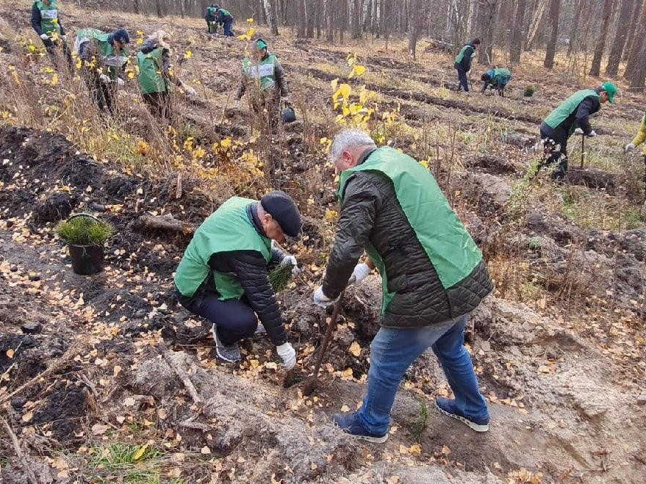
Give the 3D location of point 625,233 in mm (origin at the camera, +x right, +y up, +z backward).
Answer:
(3099, 93, -5518)

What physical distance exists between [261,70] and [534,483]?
4634mm

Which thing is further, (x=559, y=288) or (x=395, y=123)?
(x=395, y=123)

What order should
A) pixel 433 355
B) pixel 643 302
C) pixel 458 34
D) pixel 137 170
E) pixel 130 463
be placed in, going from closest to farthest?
pixel 130 463 < pixel 433 355 < pixel 643 302 < pixel 137 170 < pixel 458 34

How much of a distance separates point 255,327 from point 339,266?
102 cm

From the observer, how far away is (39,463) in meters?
2.27

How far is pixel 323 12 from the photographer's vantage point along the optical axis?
34061mm

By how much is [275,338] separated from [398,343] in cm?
83

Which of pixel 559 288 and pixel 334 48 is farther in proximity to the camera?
pixel 334 48

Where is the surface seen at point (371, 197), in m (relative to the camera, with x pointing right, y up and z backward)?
(0.21, 0.20, -2.27)

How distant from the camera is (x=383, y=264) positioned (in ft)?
8.12

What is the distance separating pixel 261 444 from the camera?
8.23 ft

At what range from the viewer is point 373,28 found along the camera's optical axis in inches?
1260

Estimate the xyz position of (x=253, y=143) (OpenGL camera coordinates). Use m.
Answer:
(-0.76, 1.06, -5.45)

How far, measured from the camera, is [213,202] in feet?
15.5

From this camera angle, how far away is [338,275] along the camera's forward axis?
2.45 m

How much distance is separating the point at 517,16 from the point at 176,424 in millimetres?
19811

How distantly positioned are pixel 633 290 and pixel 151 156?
15.3 feet

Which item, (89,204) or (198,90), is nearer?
(89,204)

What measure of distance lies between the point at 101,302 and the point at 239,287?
122cm

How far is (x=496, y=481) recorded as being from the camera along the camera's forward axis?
8.60 ft

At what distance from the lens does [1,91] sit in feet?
22.0

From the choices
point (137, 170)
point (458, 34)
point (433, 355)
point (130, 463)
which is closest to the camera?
point (130, 463)
